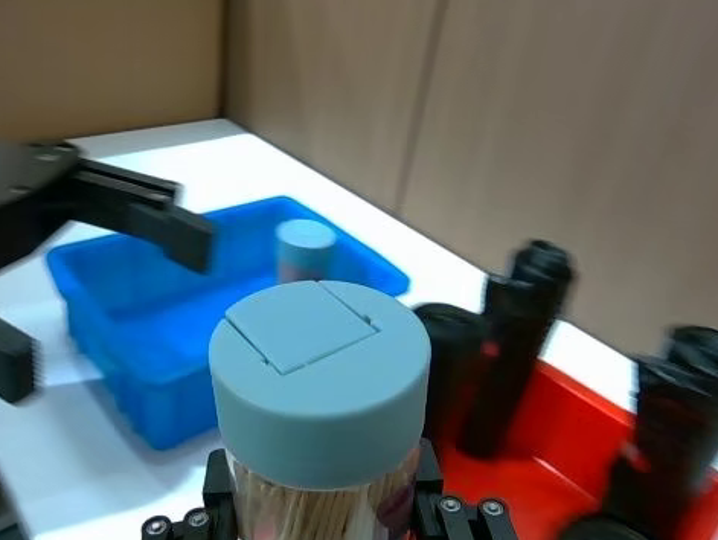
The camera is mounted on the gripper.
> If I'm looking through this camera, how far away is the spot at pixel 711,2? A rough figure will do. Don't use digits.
Forty-six centimetres
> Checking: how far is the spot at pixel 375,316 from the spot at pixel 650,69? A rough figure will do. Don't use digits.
Forty-seven centimetres
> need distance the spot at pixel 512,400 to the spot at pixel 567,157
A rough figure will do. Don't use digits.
Twenty-seven centimetres
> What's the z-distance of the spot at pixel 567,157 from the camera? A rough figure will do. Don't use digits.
Fifty-seven centimetres
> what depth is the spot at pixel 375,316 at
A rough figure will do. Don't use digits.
Thirteen centimetres
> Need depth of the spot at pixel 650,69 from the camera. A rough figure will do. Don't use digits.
Fifty centimetres
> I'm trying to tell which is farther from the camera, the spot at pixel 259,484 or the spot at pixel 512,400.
The spot at pixel 512,400
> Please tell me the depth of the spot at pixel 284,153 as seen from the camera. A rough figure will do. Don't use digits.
Eighty-six centimetres
